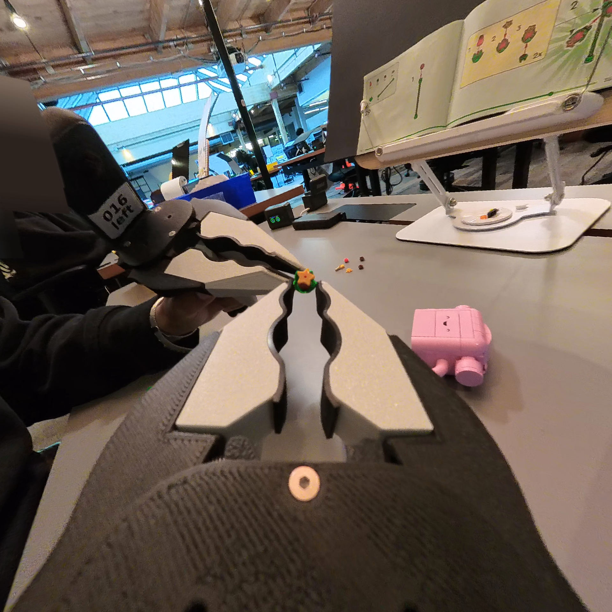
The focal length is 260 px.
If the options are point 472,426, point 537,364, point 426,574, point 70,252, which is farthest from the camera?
point 70,252

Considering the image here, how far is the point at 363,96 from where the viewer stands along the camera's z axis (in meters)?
0.38

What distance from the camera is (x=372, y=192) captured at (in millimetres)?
2539

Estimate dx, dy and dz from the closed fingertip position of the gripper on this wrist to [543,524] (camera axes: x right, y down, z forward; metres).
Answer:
(0.111, 0.116, -0.033)

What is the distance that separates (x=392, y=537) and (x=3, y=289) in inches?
49.74

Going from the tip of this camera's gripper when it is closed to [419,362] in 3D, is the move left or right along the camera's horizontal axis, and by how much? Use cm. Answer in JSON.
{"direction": "right", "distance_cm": 3.7}

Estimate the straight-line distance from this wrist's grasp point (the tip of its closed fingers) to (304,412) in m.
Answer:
0.12

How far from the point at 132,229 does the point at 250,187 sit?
2.706 feet

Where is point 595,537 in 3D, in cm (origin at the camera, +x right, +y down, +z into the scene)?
(12.6, 10.1, 11.2)

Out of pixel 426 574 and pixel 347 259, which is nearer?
pixel 426 574

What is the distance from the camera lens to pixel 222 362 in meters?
0.08

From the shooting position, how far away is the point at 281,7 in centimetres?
490.9

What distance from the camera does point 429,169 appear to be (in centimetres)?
38.9

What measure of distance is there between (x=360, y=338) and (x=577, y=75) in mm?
308

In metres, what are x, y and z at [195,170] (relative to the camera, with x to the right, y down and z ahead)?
(-1.807, -2.218, 4.189)

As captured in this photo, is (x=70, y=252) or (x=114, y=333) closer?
(x=114, y=333)

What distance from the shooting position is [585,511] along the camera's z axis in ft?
0.39

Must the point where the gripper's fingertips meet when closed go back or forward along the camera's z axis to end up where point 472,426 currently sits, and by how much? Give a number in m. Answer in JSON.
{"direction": "back", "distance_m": 0.088}

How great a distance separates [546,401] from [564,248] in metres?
0.22

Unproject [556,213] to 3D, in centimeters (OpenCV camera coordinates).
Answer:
(33.4, -12.4, 34.2)

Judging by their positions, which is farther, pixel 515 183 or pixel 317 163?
pixel 317 163

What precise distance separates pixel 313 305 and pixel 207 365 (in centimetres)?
27.0

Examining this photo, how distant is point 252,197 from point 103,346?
31.77 inches

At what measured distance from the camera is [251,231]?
19.0cm

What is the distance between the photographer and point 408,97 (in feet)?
1.05

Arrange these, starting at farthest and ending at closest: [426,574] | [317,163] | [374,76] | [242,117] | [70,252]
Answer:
[317,163] > [242,117] > [70,252] > [374,76] > [426,574]

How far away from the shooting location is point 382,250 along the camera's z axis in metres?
0.42
